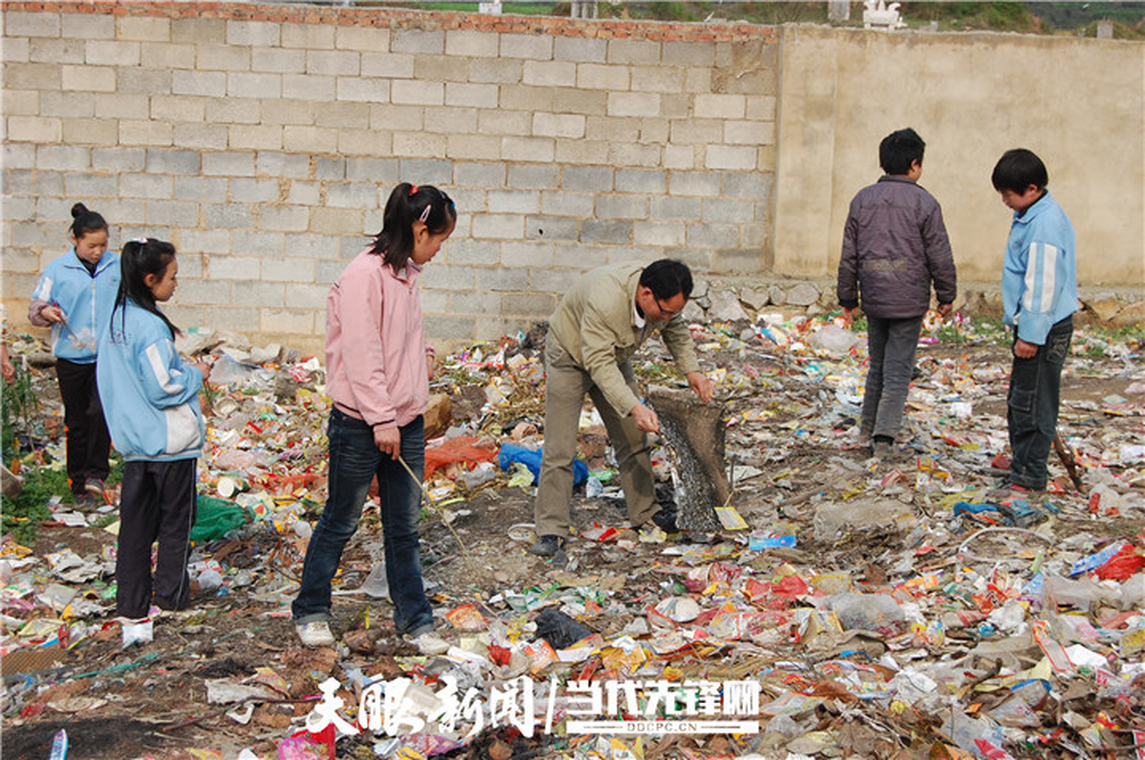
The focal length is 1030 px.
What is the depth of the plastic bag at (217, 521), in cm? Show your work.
Edges: (194, 518), (252, 518)
True span ≈ 32.0 cm
Span in the image = 252 − 194 = 58 px
Depth = focal length × true span ÷ span in the image = 1030 × 32.0 ÷ 58 = 568.3 cm
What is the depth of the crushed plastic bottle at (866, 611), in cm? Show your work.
Edges: (828, 608), (904, 611)
True span ≈ 30.9 cm
Span in the image = √((904 − 828)² + (611 − 608)²) = 76 px
Depth = focal length × true span ÷ span in the image = 1030 × 30.9 ÷ 76 = 418.8 cm
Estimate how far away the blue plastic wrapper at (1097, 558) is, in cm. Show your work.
Edges: (1069, 570), (1125, 543)
True span ≈ 27.2 cm
Span in the image = √((1125 − 1069)² + (570 − 543)²) = 62 px
Depth = focal length × true span ÷ span in the image = 1030 × 27.2 ÷ 62 = 451.9 cm
